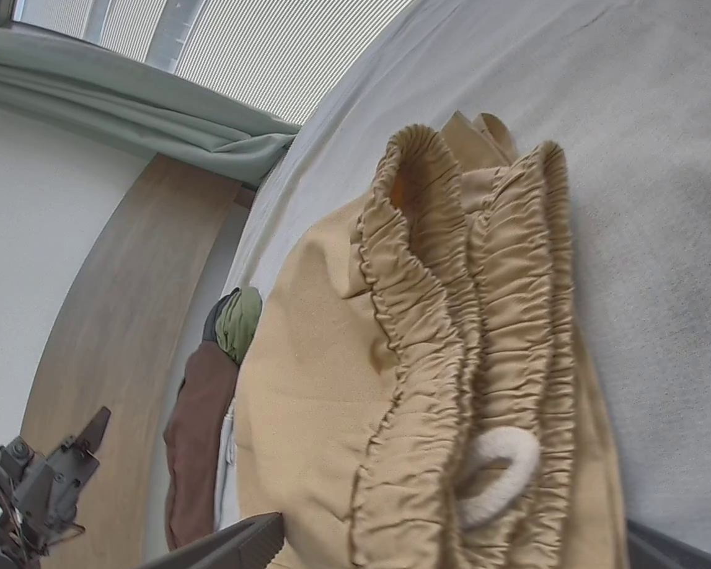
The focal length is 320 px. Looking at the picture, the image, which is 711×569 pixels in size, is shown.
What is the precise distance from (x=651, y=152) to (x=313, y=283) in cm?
17.1

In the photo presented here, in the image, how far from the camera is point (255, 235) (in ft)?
2.875

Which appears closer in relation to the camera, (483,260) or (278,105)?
(483,260)

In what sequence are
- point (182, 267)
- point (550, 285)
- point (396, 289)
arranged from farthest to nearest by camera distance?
point (182, 267), point (396, 289), point (550, 285)

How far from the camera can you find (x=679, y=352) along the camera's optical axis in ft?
0.168

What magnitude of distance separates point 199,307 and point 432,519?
1147mm

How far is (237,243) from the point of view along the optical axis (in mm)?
1278

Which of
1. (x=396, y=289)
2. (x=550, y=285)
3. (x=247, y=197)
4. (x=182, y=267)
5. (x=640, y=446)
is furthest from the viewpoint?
(x=247, y=197)

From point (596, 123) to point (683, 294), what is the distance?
3.21 inches

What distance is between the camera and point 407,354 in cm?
9.8

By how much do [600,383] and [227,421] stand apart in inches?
17.12

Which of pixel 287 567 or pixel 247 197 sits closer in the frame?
pixel 287 567

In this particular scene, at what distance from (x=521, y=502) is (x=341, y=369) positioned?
10.0cm

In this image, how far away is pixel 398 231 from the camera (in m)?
0.101

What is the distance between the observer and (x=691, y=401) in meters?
0.044

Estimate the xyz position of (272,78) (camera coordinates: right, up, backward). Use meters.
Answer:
(-0.326, 0.757, -1.130)

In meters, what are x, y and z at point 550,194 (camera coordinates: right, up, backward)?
(0.060, 0.031, -0.090)

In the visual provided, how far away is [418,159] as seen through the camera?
11.1cm

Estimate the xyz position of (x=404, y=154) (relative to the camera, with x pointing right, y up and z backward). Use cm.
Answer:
(1.5, 4.5, -11.0)

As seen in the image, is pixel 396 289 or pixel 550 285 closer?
pixel 550 285

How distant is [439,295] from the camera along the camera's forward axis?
0.095m

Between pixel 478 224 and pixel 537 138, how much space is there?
0.064 meters

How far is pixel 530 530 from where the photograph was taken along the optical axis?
0.051m
